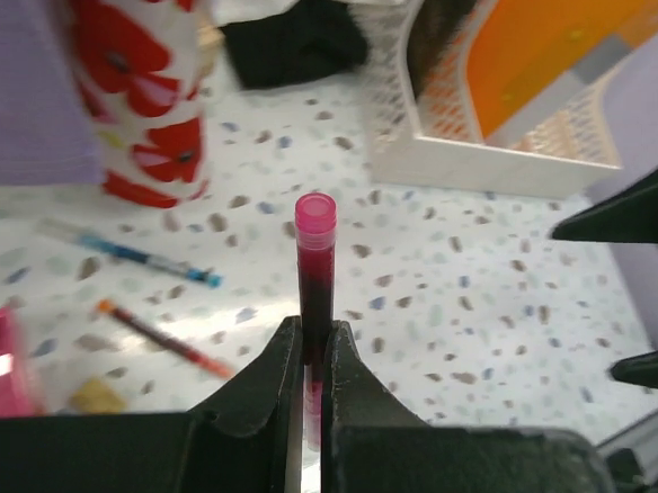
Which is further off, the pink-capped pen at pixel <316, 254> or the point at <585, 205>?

the point at <585, 205>

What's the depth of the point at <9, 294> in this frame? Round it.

around 0.32 meters

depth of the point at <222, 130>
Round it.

around 0.44 meters

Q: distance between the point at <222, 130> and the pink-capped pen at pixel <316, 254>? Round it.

around 0.37 meters

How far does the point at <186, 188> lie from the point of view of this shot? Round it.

around 0.29 meters

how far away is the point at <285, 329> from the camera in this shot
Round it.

around 0.13 meters

